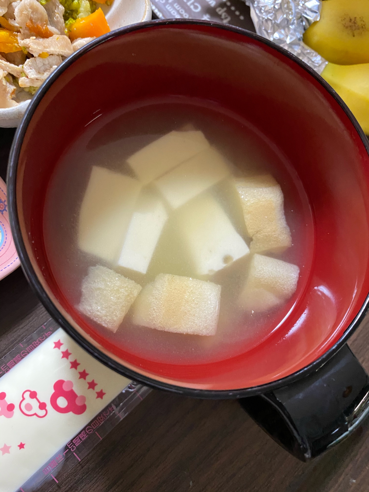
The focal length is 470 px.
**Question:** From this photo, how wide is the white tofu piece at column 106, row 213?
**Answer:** 0.7 inches

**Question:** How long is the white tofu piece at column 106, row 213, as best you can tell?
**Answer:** 1.1 inches

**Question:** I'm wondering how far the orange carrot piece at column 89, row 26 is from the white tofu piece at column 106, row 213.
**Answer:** 2.6 inches

